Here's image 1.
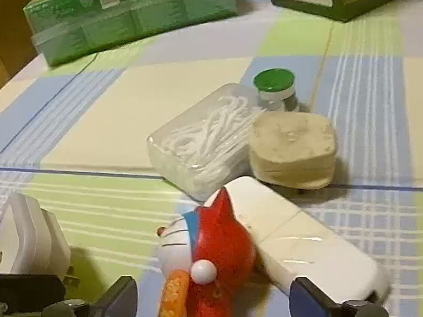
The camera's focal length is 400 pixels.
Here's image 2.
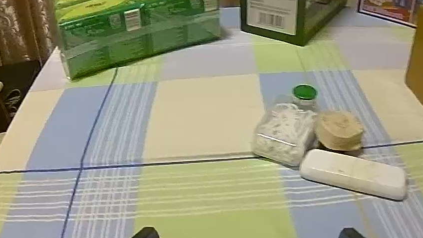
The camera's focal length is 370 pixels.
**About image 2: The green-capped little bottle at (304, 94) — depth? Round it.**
45 cm

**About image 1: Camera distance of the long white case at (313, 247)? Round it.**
18 cm

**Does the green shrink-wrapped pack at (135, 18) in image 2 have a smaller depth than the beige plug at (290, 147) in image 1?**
Nope

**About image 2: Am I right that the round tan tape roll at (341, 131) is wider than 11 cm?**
Nope

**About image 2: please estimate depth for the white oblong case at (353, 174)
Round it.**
37 cm

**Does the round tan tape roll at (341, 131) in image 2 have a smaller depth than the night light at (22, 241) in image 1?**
Nope

